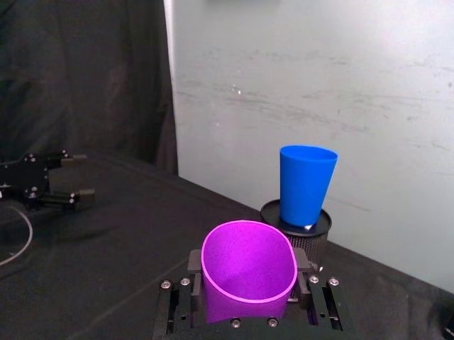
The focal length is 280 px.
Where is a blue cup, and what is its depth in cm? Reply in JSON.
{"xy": [308, 166], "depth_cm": 28.3}
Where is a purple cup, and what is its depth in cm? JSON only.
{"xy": [250, 270], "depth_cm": 17.4}
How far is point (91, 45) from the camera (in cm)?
78.1
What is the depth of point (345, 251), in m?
0.435
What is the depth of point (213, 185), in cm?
102.7
